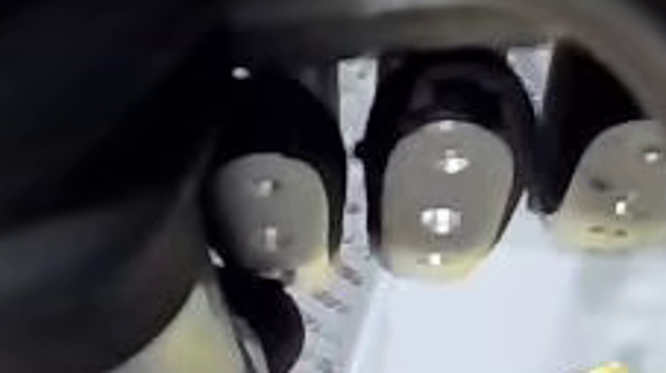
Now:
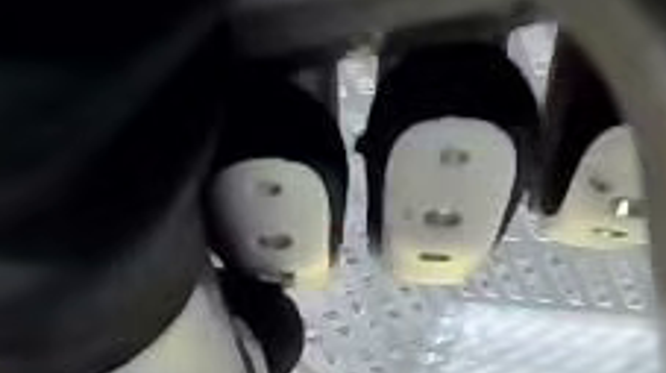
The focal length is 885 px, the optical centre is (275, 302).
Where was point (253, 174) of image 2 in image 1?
on the gripper
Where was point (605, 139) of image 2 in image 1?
on the gripper
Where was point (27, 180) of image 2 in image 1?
on the gripper
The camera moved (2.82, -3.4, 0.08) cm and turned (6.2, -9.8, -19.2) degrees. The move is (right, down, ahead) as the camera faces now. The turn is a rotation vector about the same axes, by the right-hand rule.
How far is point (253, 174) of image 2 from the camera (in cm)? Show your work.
Same point in image 1: it moves with the camera, so can't triangulate
Estimated depth ~ 8.8 cm
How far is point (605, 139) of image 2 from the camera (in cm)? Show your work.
Same point in image 1: it moves with the camera, so can't triangulate
Estimated depth ~ 8.7 cm
